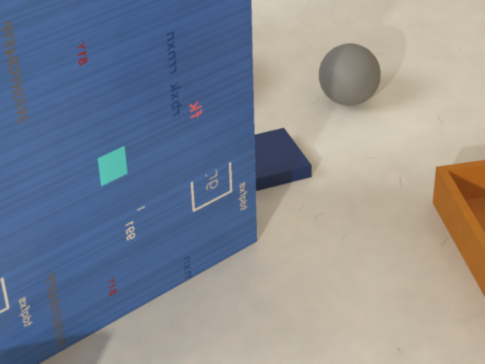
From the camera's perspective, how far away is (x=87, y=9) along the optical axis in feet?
1.631

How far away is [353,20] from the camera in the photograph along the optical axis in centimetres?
87.1

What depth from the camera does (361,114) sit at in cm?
76.5

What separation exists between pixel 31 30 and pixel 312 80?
34.9 centimetres

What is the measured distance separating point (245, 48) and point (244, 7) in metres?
0.024

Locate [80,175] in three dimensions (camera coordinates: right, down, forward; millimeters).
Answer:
(-79, -3, 540)

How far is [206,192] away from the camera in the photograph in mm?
607

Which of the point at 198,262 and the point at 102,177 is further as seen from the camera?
the point at 198,262

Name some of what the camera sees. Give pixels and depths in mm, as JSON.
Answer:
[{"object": "ball", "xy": [349, 74], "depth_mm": 744}]

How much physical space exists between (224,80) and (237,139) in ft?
0.137

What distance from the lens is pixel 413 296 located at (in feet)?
2.024

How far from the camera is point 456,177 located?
2.193 feet

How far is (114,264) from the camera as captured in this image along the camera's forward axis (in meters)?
0.585

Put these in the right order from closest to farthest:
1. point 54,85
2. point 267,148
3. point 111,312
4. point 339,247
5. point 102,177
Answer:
1. point 54,85
2. point 102,177
3. point 111,312
4. point 339,247
5. point 267,148

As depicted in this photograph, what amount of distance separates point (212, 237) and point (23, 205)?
0.447ft

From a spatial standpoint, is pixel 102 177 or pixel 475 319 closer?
pixel 102 177

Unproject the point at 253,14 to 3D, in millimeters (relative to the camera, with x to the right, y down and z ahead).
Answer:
(9, -133, 882)

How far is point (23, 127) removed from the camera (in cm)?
50.4
